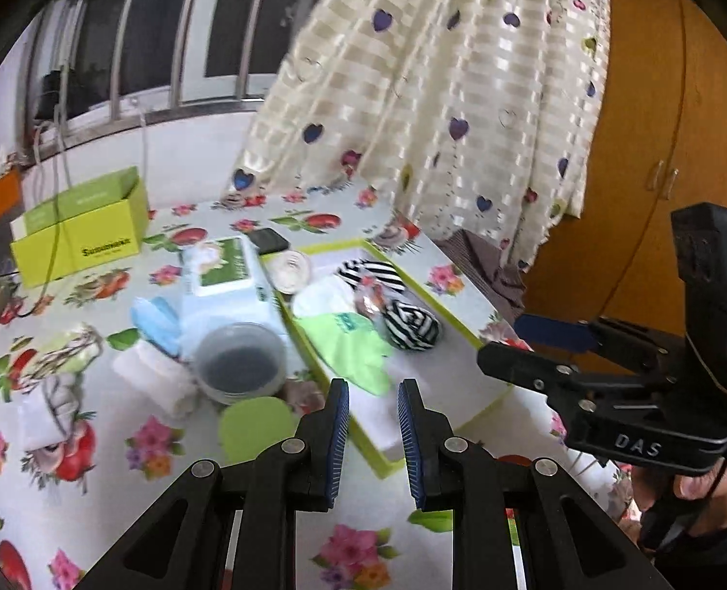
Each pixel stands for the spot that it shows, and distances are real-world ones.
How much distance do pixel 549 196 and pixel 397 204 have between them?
1.569 feet

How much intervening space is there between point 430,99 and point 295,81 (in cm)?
29.3

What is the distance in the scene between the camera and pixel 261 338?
21.4 cm

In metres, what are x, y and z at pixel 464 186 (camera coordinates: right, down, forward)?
(0.281, -0.312, 0.774)

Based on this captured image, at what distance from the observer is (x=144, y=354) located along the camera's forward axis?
219 millimetres

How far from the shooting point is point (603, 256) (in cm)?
70.7

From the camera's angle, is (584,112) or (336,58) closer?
(336,58)

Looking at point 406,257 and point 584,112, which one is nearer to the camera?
point 406,257

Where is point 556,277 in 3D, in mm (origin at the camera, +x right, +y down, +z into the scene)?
(653, -70, 864)

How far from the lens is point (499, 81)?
0.551 m

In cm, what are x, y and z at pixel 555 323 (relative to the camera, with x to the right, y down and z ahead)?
(12.4, 1.7, 16.4)

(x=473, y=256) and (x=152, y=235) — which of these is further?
(x=473, y=256)

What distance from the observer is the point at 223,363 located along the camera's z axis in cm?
19.2

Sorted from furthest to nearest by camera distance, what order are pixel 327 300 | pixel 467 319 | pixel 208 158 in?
1. pixel 208 158
2. pixel 467 319
3. pixel 327 300

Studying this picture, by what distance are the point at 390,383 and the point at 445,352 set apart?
0.245ft

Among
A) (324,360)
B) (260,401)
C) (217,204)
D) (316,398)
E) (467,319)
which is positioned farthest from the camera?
(217,204)

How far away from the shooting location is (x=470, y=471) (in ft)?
0.204

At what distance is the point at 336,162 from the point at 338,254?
11.97 inches

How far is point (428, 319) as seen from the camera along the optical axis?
313mm

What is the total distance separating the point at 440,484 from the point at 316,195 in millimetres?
646

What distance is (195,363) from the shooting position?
18.3cm

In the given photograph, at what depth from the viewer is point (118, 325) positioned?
0.863ft

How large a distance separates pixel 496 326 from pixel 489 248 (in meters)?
0.437
